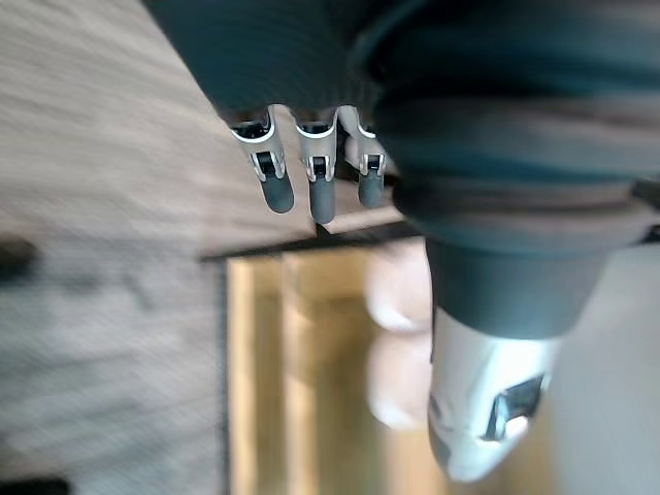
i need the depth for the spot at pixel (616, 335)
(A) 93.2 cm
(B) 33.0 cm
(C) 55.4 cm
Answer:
B
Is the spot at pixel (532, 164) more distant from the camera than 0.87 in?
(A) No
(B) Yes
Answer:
B
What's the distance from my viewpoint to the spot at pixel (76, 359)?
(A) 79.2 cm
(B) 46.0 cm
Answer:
B
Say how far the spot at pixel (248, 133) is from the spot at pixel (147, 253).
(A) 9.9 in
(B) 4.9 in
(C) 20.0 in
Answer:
C
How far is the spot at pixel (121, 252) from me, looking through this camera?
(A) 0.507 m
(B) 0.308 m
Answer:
A
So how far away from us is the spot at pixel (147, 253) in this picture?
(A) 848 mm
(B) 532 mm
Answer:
B
